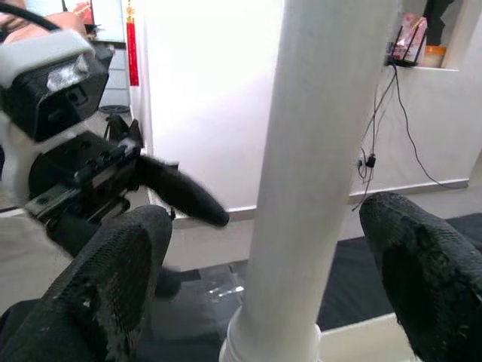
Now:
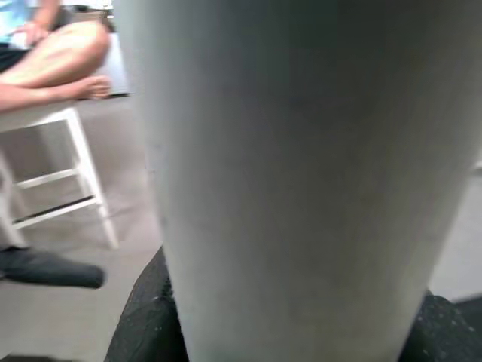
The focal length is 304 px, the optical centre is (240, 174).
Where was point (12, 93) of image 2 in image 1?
out of view
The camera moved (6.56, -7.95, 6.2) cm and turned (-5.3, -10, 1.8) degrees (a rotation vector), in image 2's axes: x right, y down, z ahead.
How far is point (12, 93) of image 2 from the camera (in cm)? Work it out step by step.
In image 1: out of view, so can't triangulate
Depth ~ 86.5 cm
